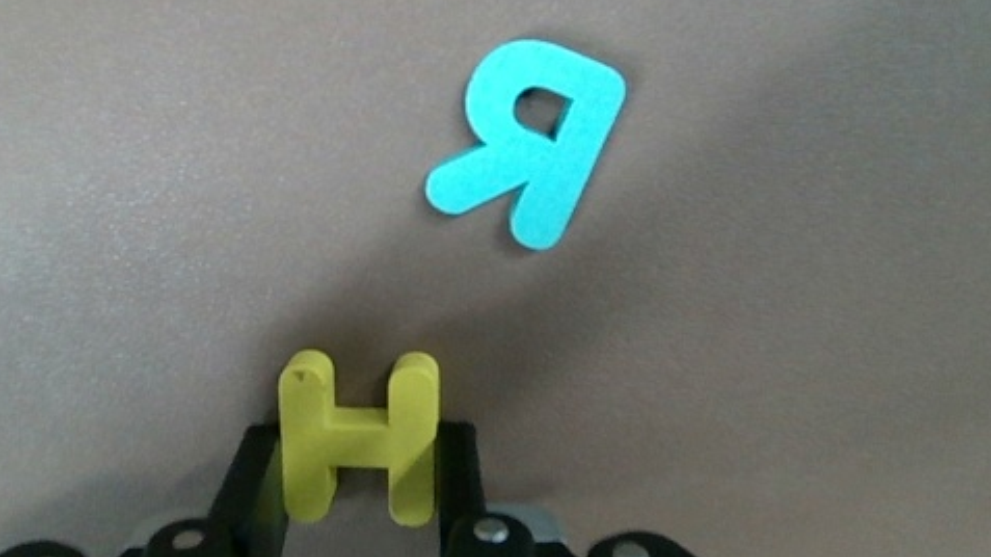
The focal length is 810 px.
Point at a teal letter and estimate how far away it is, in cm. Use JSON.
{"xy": [547, 167], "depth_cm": 14.0}
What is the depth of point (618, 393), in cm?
15.1
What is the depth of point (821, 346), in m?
0.147
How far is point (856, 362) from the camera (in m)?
0.147
